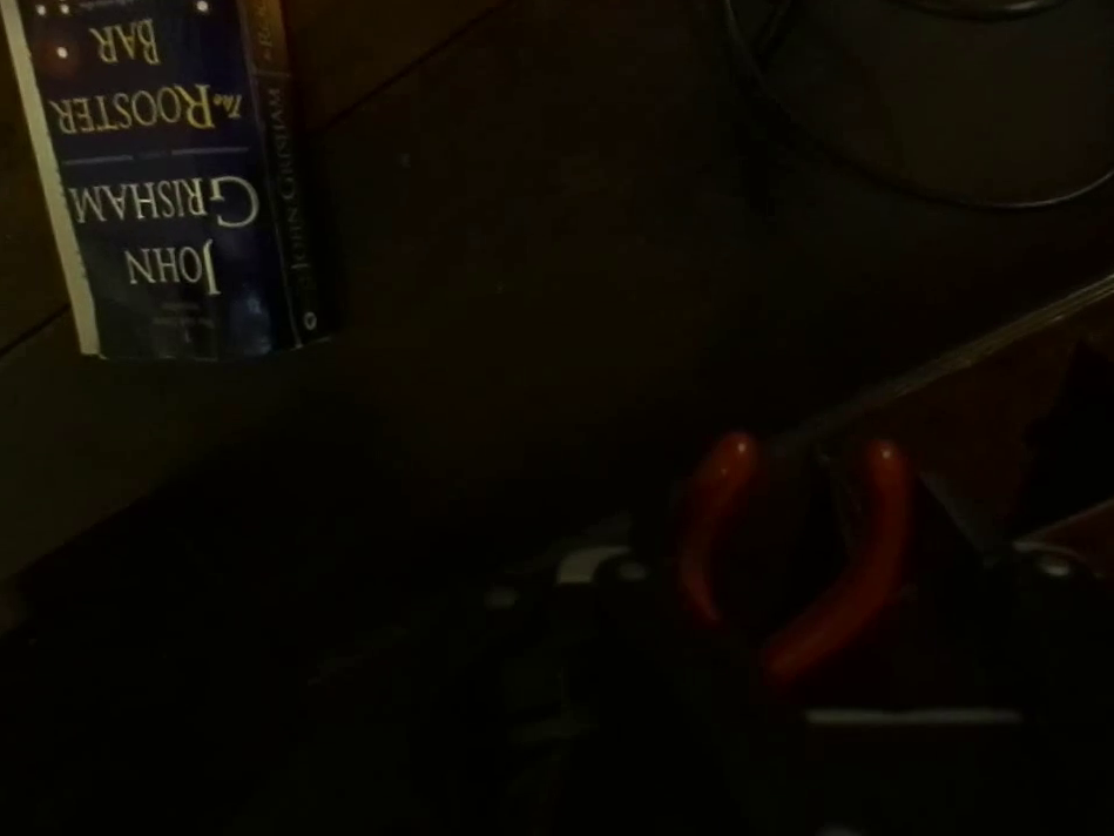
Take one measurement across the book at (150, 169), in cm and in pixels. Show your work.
Actual span ≈ 11.1 cm
Edges: (44, 186), (296, 146)
Span in the image = √((296 - 44)² + (186 - 146)²) = 255 px
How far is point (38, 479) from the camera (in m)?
0.452
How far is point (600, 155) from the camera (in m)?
0.370
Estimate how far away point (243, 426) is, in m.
0.431
